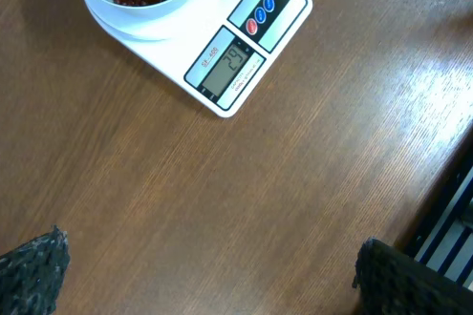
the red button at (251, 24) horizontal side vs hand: Right
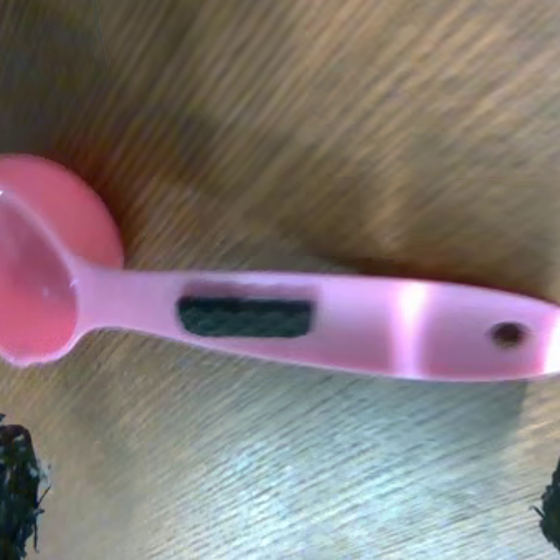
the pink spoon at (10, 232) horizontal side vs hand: Left
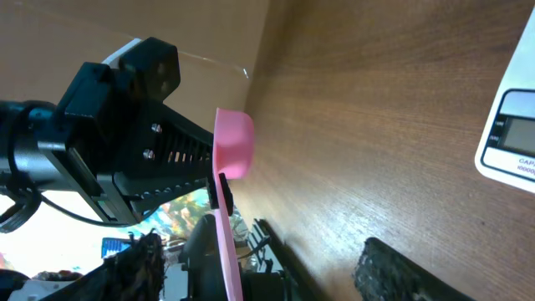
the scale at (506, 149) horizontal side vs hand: Right
